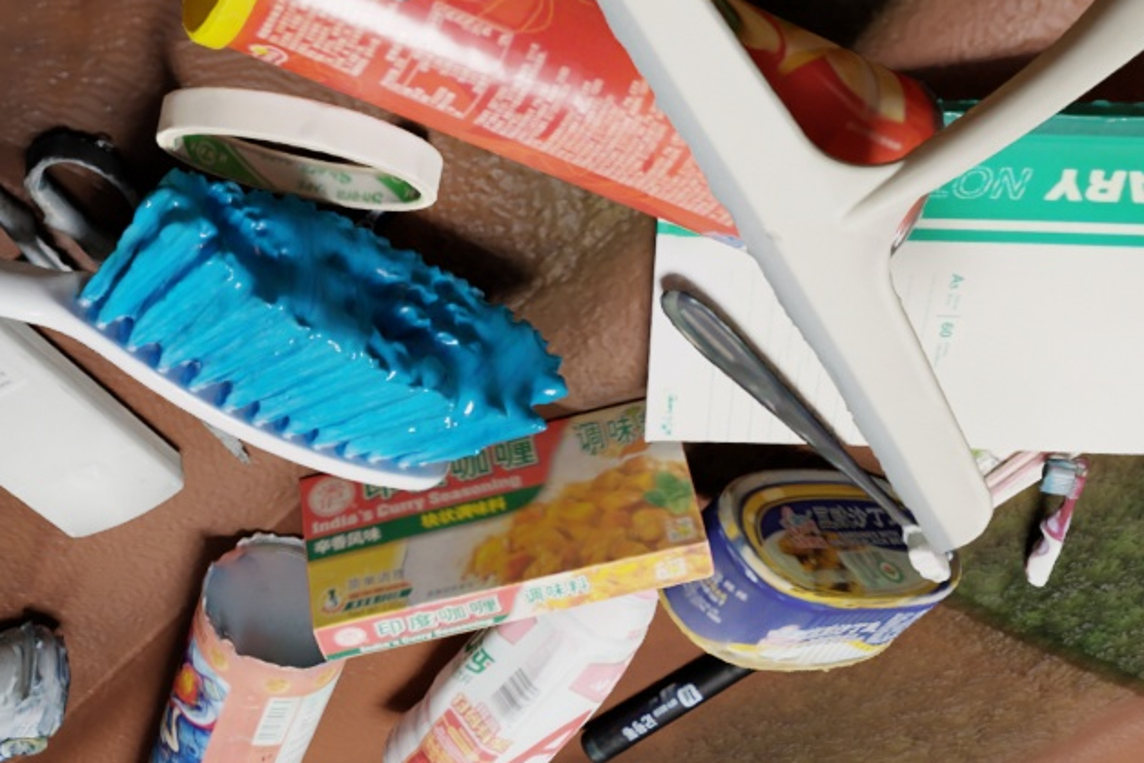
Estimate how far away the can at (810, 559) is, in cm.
70.7
